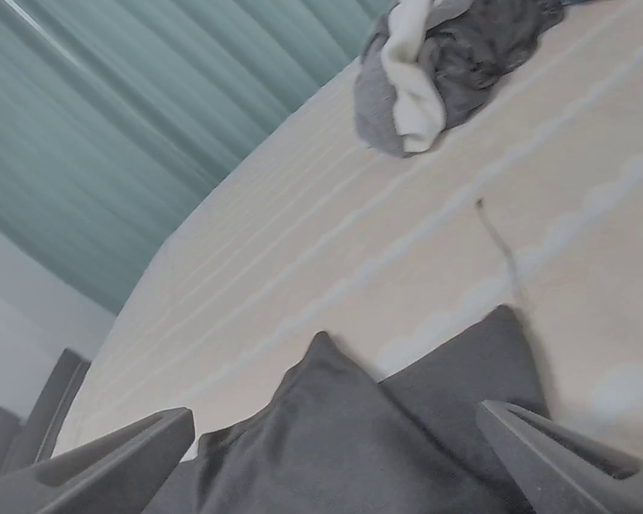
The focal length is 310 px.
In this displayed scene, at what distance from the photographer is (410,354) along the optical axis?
15.7cm

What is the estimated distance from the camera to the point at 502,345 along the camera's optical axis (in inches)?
4.50

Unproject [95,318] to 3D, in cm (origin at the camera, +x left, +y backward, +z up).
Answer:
(184.6, -217.9, -49.9)

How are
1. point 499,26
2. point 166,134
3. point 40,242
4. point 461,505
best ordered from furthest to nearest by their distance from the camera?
1. point 40,242
2. point 166,134
3. point 499,26
4. point 461,505

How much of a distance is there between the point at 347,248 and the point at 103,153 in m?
1.898

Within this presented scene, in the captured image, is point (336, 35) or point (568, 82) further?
point (336, 35)

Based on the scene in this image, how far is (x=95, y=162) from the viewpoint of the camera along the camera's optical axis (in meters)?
1.554

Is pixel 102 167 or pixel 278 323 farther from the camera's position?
pixel 102 167

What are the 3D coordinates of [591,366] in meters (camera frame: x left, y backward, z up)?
(-0.103, -0.091, -0.042)

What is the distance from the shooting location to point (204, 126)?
1505mm

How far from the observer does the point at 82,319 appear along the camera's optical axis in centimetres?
208.7

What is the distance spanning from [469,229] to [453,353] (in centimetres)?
8.6

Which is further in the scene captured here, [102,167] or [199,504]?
[102,167]

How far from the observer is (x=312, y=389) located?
17.5cm

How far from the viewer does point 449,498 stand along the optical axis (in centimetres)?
8.9

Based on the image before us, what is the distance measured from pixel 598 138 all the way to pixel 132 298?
1385mm

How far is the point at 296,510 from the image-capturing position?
0.414 ft

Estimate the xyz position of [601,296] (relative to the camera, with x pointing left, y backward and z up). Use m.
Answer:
(-0.117, -0.102, -0.017)

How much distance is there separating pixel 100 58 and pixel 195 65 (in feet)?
1.756

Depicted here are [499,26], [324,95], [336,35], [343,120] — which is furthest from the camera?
[336,35]

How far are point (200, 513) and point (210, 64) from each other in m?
1.665

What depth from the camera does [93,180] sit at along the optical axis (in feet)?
5.313

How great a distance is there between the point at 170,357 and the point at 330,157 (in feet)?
1.219
